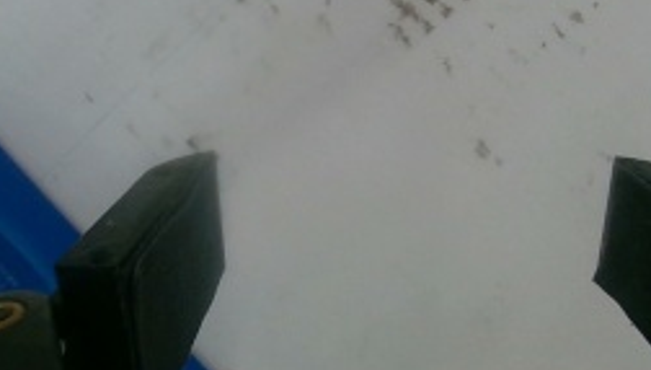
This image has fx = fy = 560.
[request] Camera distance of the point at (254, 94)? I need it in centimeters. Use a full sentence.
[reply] The point at (254, 94) sits 27.7cm from the camera.
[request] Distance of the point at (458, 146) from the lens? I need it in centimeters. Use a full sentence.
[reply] Relative to the camera, the point at (458, 146) sits at a depth of 27.1cm.
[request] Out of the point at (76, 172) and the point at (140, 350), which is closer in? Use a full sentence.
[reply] Of the point at (76, 172) and the point at (140, 350), the lower depth value goes to the point at (140, 350).
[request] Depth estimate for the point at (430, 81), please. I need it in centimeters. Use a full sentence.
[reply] From the viewpoint of this photo, the point at (430, 81) is 26.5cm away.
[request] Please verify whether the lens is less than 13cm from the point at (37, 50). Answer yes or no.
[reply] No
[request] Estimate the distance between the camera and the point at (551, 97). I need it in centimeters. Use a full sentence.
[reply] In camera coordinates, the point at (551, 97) has a depth of 26.0cm.
